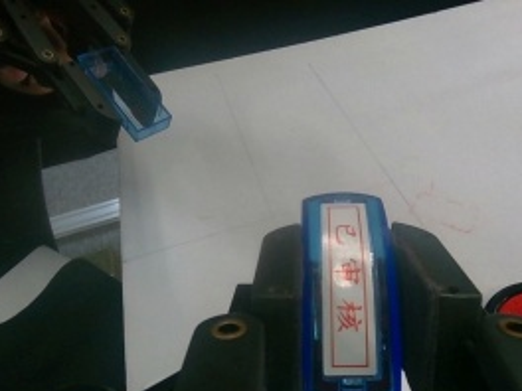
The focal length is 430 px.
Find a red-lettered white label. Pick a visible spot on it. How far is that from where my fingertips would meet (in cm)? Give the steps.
Where the fingertips would meet: at (341, 261), depth ~ 11.2 cm
Red-lettered white label: at (347, 251), depth ~ 9.1 cm
Forward = object depth - fingertip depth = 9.1 - 11.2 = -2.1 cm
Right of the fingertips ~ -0.1 cm
Down from the fingertips ~ -0.3 cm
Total distance = sqrt(forward**2 + right**2 + down**2) = sqrt((-2.1)**2 + (-0.1)**2 + (-0.3)**2) = 2.1 cm
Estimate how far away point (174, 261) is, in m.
0.288
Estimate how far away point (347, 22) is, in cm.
55.5
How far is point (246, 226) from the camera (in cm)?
30.3
